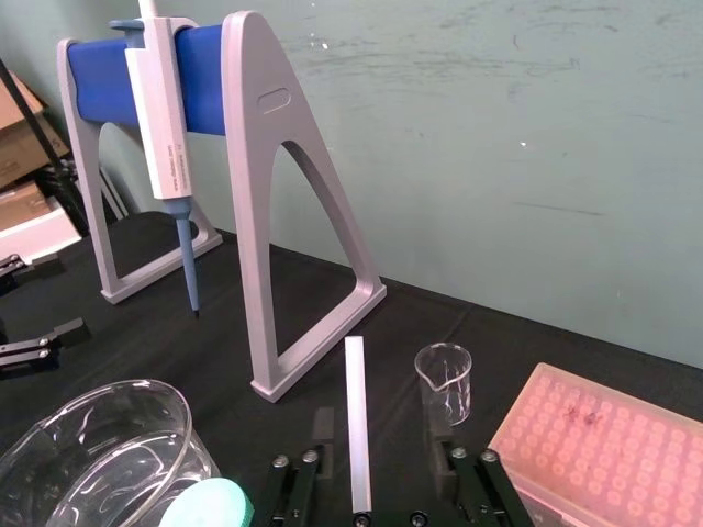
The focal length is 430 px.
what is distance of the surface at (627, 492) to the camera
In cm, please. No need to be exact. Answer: 21 cm
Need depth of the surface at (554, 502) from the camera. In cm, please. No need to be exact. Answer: 22 cm
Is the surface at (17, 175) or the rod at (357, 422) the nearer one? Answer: the rod at (357, 422)
